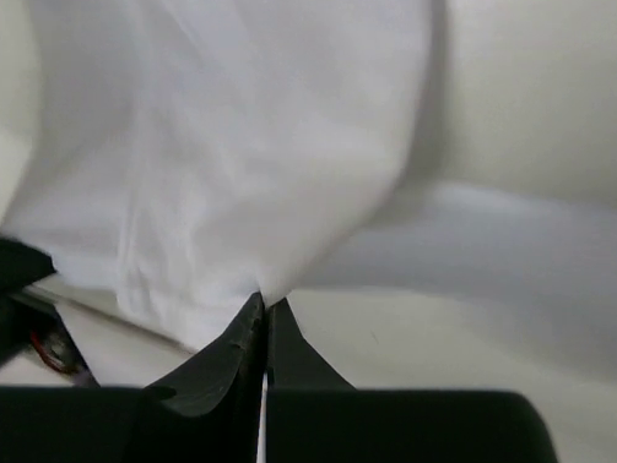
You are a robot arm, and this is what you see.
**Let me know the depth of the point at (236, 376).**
That's 8.2 centimetres.

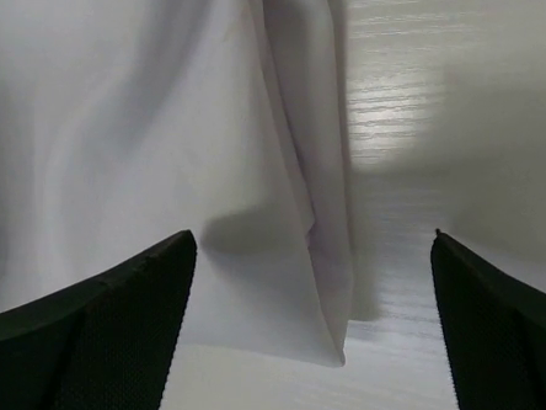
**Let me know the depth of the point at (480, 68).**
That's 13.2 centimetres.

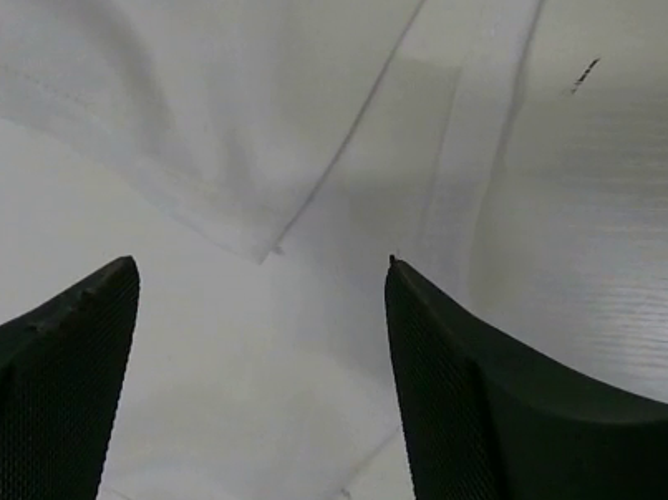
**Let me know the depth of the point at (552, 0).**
That's 16.8 centimetres.

